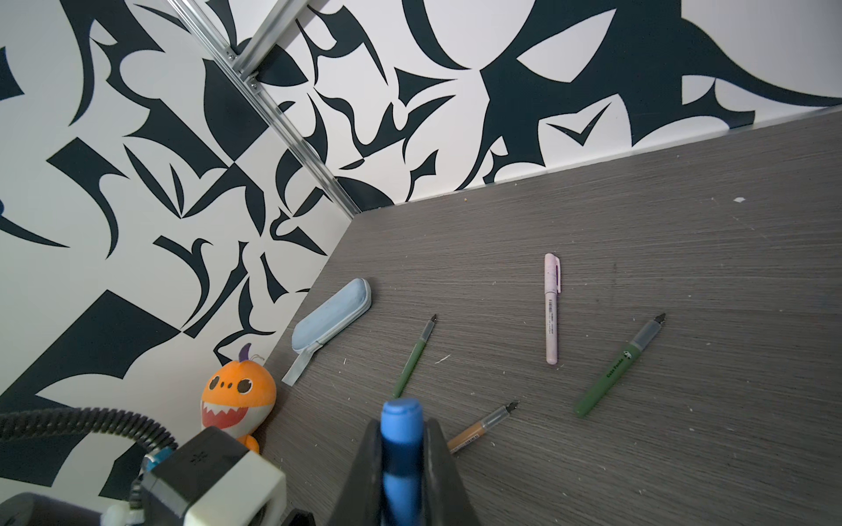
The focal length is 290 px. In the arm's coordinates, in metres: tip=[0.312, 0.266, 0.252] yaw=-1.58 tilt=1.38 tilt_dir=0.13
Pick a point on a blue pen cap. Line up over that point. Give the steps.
Blue pen cap: pixel (401, 416)
Going straight down, the gripper lands at: (407, 433)
Gap right in the image ~ 0.007 m (measured in the arm's xy plane; from this camera angle, the point appears left of the landing spot)
Gap up in the image ~ -0.002 m
Image right, in the arm's axes = (cos(yaw), sin(yaw)) = (cos(-1.58), sin(-1.58)) = (-0.009, -1.000)
Image up, in the arm's axes = (-sin(yaw), cos(yaw)) = (1.000, -0.009)
Move = gap right * image right + gap up * image up = 0.007 * (-0.009, -1.000) + (-0.002) * (1.000, -0.009) = (-0.002, -0.007) m
Goal = tip + move = (0.312, 0.266) + (-0.002, -0.007) = (0.310, 0.259) m
Distance to move = sqrt((-0.002)**2 + (-0.007)**2) = 0.007 m
Lined up before the move (within 0.02 m)? 0.007 < 0.02, so yes
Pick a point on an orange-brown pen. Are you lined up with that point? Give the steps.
Orange-brown pen: pixel (483, 425)
Going straight down, the gripper lands at: (407, 433)
Gap right in the image ~ -0.057 m (measured in the arm's xy plane; from this camera angle, the point appears right of the landing spot)
Gap up in the image ~ 0.096 m
Image right, in the arm's axes = (cos(yaw), sin(yaw)) = (cos(-1.58), sin(-1.58)) = (-0.009, -1.000)
Image up, in the arm's axes = (-sin(yaw), cos(yaw)) = (1.000, -0.009)
Move = gap right * image right + gap up * image up = -0.057 * (-0.009, -1.000) + 0.096 * (1.000, -0.009) = (0.097, 0.056) m
Goal = tip + move = (0.312, 0.266) + (0.097, 0.056) = (0.409, 0.322) m
Distance to move = sqrt(0.097**2 + 0.056**2) = 0.112 m
Lined up (within 0.02 m)? 0.112 >= 0.02, so no
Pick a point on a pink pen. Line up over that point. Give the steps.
Pink pen: pixel (552, 310)
Going straight down, the gripper lands at: (407, 433)
Gap right in the image ~ 0.051 m
Gap up in the image ~ 0.191 m
Image right, in the arm's axes = (cos(yaw), sin(yaw)) = (cos(-1.58), sin(-1.58)) = (-0.009, -1.000)
Image up, in the arm's axes = (-sin(yaw), cos(yaw)) = (1.000, -0.009)
Move = gap right * image right + gap up * image up = 0.051 * (-0.009, -1.000) + 0.191 * (1.000, -0.009) = (0.191, -0.053) m
Goal = tip + move = (0.312, 0.266) + (0.191, -0.053) = (0.503, 0.213) m
Distance to move = sqrt(0.191**2 + (-0.053)**2) = 0.198 m
Lined up before the move (within 0.02 m)? 0.198 >= 0.02, so no
